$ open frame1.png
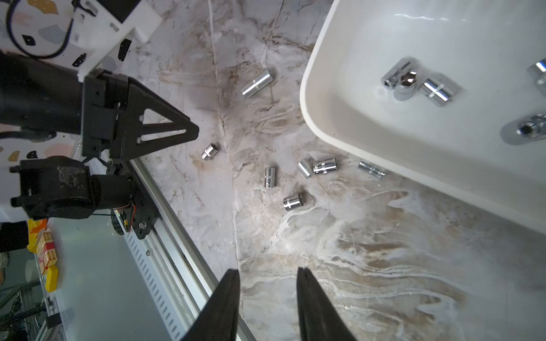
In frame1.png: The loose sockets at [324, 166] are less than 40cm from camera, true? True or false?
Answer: true
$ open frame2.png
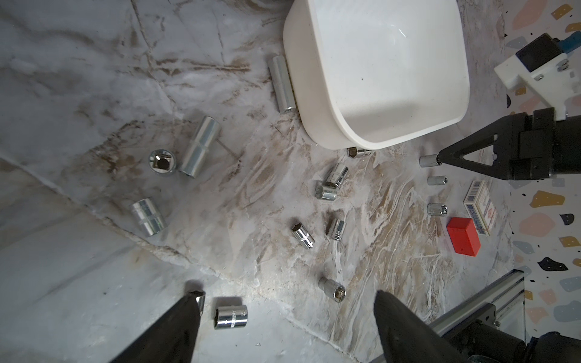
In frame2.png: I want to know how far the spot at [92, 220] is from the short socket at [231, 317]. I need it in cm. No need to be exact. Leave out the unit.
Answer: 12
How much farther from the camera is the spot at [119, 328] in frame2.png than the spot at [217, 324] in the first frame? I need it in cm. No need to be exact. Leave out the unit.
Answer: 8
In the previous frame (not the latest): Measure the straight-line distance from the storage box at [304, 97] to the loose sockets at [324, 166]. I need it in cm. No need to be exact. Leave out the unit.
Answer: 8
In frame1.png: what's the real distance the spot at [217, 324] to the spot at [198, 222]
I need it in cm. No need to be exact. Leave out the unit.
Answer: 28
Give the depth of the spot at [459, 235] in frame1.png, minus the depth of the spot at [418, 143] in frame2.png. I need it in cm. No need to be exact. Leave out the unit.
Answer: -15
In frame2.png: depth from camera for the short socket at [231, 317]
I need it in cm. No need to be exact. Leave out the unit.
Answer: 17
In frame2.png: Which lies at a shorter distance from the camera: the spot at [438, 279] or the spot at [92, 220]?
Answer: spot at [92, 220]
